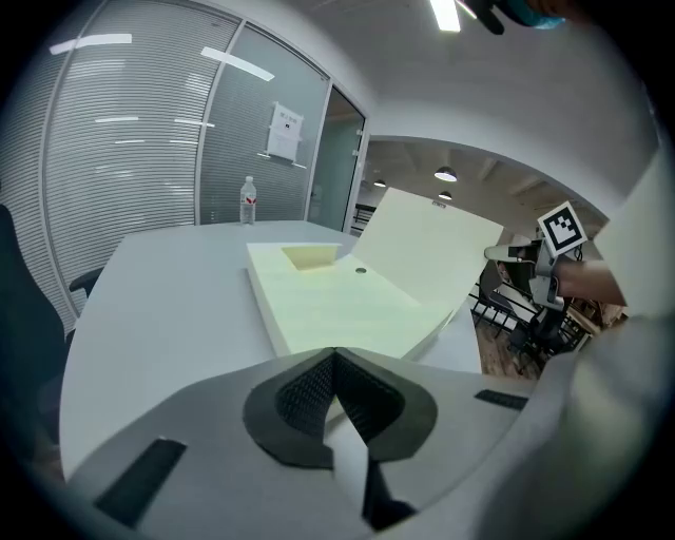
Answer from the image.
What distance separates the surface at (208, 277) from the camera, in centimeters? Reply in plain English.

The distance from the camera to the surface at (208, 277) is 25.6 centimeters.

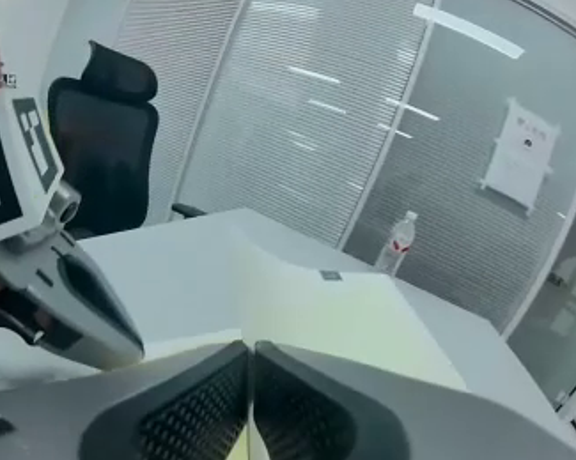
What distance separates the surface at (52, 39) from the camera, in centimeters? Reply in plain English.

The distance from the camera to the surface at (52, 39) is 161.6 centimeters.

